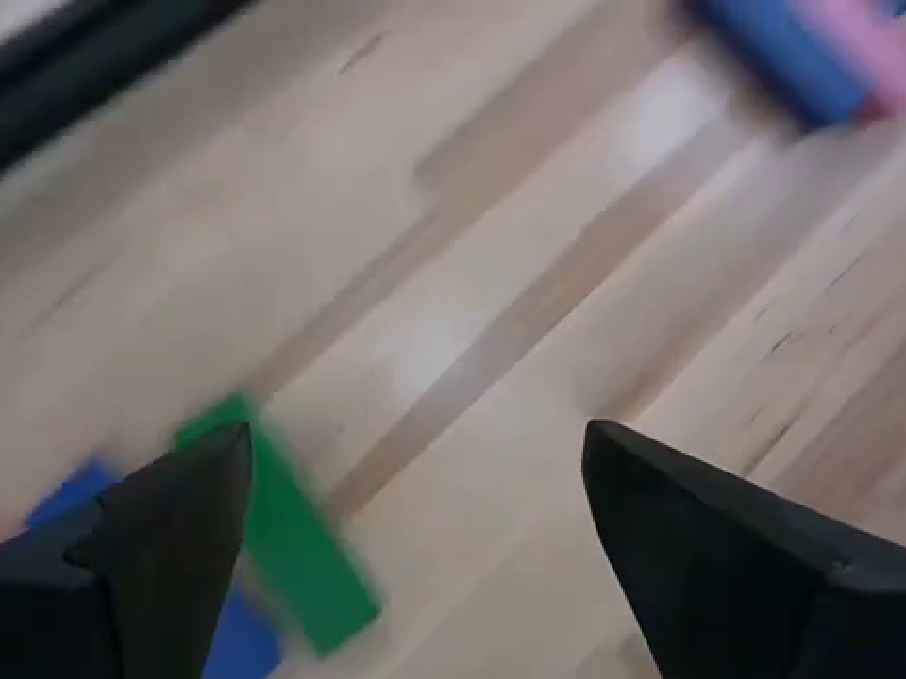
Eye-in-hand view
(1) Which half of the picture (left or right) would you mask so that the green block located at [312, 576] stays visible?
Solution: right
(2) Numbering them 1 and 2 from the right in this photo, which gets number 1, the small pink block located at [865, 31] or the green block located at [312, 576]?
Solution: the small pink block
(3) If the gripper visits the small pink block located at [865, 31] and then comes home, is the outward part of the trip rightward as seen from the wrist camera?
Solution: yes
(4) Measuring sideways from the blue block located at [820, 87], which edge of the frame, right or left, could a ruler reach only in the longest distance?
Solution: left
